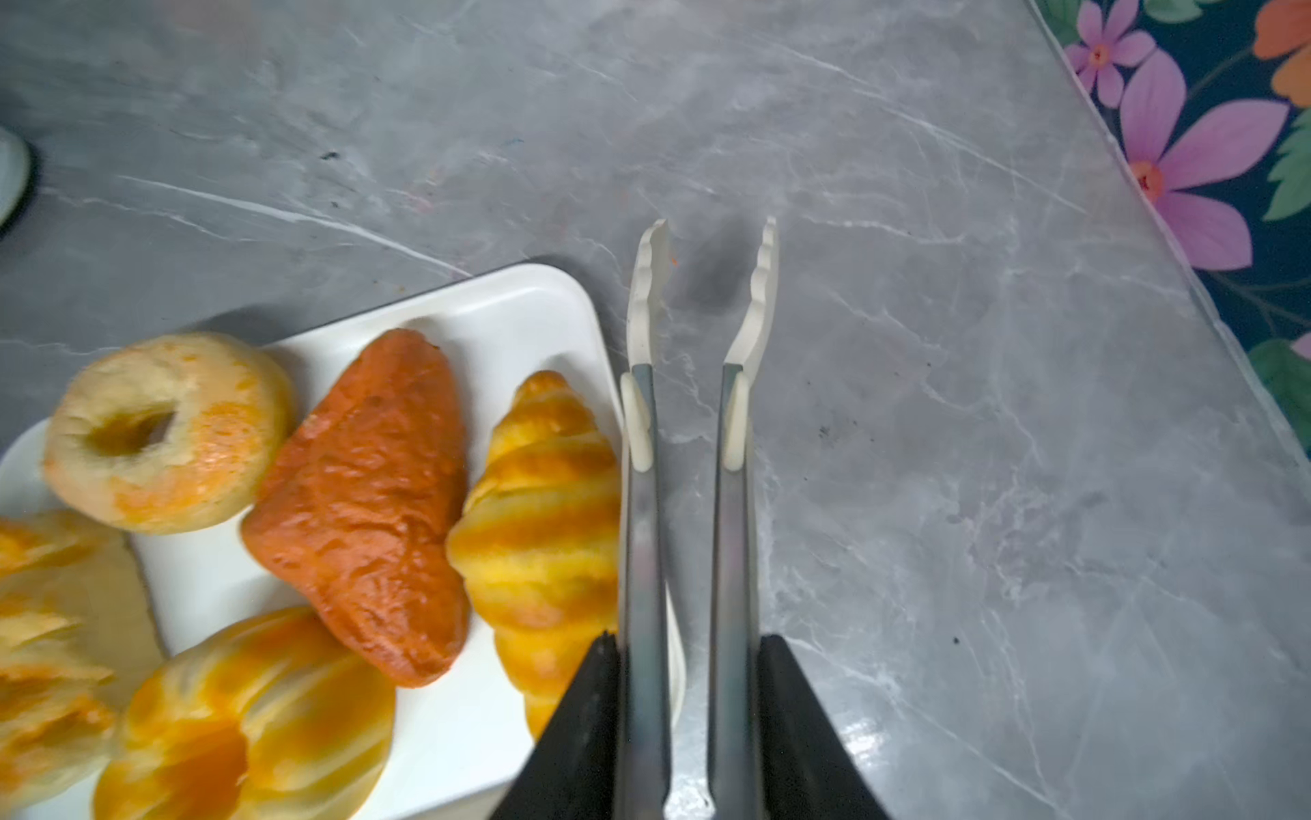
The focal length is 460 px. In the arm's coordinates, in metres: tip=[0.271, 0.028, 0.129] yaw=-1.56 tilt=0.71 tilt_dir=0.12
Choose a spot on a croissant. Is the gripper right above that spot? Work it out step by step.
Croissant: pixel (534, 536)
Going straight down, the gripper lands at: (680, 657)
Error right in the picture ≈ -0.061 m
Error up in the picture ≈ 0.020 m
Picture right, in the arm's axes = (cos(yaw), sin(yaw)) = (cos(-1.56), sin(-1.56)) = (0.011, -1.000)
Picture up, in the arm's axes = (-sin(yaw), cos(yaw)) = (1.000, 0.011)
Move = error right * picture right + error up * picture up = -0.061 * (0.011, -1.000) + 0.020 * (1.000, 0.011) = (0.019, 0.061) m
Goal = tip + move = (0.271, 0.028) + (0.019, 0.061) = (0.290, 0.089) m
Distance to move = sqrt(0.019^2 + 0.061^2) = 0.064 m
Lined up (within 0.02 m)? 0.064 >= 0.02, so no
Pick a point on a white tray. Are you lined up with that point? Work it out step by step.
White tray: pixel (512, 322)
Going straight down, the gripper lands at: (680, 657)
Error right in the picture ≈ -0.100 m
Error up in the picture ≈ 0.119 m
Picture right, in the arm's axes = (cos(yaw), sin(yaw)) = (cos(-1.56), sin(-1.56)) = (0.011, -1.000)
Picture up, in the arm's axes = (-sin(yaw), cos(yaw)) = (1.000, 0.011)
Move = error right * picture right + error up * picture up = -0.100 * (0.011, -1.000) + 0.119 * (1.000, 0.011) = (0.118, 0.101) m
Goal = tip + move = (0.271, 0.028) + (0.118, 0.101) = (0.389, 0.129) m
Distance to move = sqrt(0.118^2 + 0.101^2) = 0.155 m
Lined up (within 0.02 m)? 0.155 >= 0.02, so no
